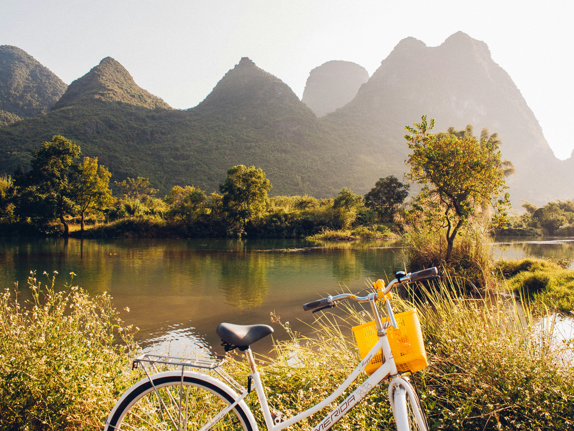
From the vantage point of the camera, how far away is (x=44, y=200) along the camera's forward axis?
29.9 metres

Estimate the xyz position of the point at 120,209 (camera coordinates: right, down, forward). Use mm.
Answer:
(-18573, -666, 36003)

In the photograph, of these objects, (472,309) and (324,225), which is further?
(324,225)

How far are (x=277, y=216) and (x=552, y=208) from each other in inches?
1421

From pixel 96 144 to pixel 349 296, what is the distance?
244 ft

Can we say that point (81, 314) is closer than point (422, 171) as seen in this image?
Yes

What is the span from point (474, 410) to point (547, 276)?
800 cm

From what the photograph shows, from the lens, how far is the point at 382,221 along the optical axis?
37.6 m

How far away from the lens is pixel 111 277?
11538 mm

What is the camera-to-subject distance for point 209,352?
17.7 ft

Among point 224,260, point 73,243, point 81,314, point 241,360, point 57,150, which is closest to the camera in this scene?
point 81,314

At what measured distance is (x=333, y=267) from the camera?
14174mm

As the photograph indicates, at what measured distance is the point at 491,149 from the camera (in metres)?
8.64

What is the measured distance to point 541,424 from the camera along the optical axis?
6.03 ft

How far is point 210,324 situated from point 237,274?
5.77 meters

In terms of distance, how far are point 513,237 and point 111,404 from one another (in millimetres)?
37958

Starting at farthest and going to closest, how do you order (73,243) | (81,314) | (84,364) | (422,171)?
(73,243)
(422,171)
(81,314)
(84,364)

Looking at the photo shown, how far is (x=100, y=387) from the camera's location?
2310mm

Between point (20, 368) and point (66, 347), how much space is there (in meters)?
0.28

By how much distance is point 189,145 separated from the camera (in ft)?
245

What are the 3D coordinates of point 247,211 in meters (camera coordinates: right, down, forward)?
(-4.15, -0.45, 33.91)

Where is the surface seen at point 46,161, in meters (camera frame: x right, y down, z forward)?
(-22.32, -5.06, 30.20)

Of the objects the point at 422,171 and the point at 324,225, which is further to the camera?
the point at 324,225
